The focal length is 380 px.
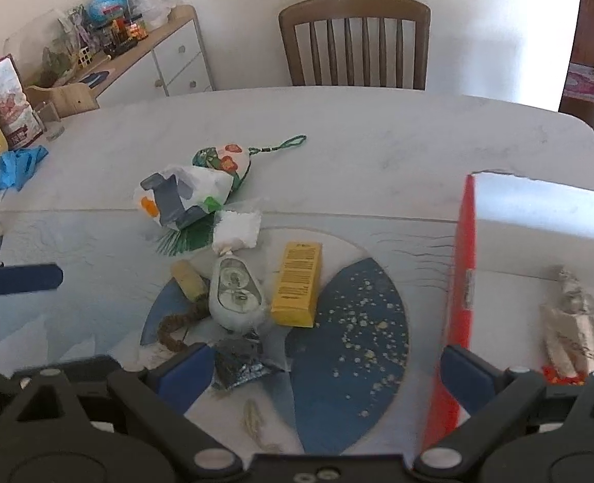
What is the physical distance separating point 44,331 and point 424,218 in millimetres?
443

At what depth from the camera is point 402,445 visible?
0.795 ft

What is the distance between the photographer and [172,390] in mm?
97

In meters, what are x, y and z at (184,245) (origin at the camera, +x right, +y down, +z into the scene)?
(-0.124, 0.004, 0.413)

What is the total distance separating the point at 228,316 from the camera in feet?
1.017

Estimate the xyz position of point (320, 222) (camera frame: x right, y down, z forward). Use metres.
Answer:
(0.025, -0.020, 0.404)

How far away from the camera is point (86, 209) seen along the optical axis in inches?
19.61

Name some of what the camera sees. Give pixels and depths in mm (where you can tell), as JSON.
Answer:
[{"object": "dark crumpled wrapper", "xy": [240, 361], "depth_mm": 277}, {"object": "flowered pouch", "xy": [224, 160], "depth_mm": 441}, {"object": "rope ring", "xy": [178, 325]}, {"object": "clear packet", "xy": [580, 320]}, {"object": "grey stand", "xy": [172, 201], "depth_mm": 402}, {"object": "plastic bag", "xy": [203, 188], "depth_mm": 379}]

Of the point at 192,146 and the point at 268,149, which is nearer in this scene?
the point at 268,149

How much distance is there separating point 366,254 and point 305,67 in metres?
0.989

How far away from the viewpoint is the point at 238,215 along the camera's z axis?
39.7cm

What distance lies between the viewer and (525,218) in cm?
26.9

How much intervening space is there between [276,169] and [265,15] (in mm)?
932

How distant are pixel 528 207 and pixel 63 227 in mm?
564

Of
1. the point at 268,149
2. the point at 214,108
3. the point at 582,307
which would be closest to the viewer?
the point at 582,307

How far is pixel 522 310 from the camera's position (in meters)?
0.290

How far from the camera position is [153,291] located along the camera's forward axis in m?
0.377

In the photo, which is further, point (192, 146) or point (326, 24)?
point (326, 24)
